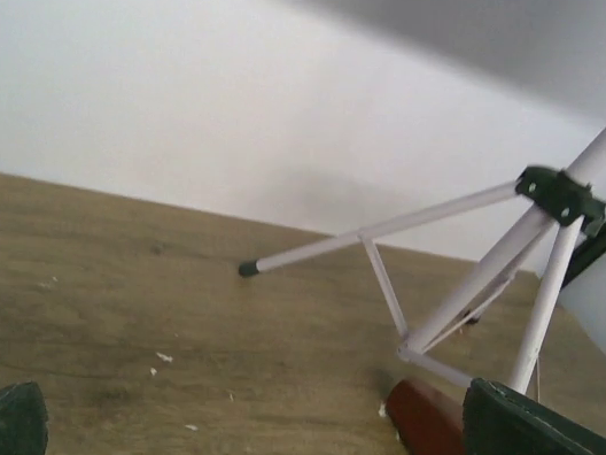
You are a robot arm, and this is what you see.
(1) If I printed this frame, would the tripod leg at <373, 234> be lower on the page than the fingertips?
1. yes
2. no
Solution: 2. no
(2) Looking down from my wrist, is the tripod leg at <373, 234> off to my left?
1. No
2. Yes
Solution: 1. No
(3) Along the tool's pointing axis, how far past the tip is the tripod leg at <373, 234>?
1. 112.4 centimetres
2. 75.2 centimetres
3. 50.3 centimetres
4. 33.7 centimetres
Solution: 4. 33.7 centimetres
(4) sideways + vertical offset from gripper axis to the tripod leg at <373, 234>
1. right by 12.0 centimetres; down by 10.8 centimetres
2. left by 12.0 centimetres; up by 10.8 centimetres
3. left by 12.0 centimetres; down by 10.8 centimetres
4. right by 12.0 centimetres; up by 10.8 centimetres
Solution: 1. right by 12.0 centimetres; down by 10.8 centimetres
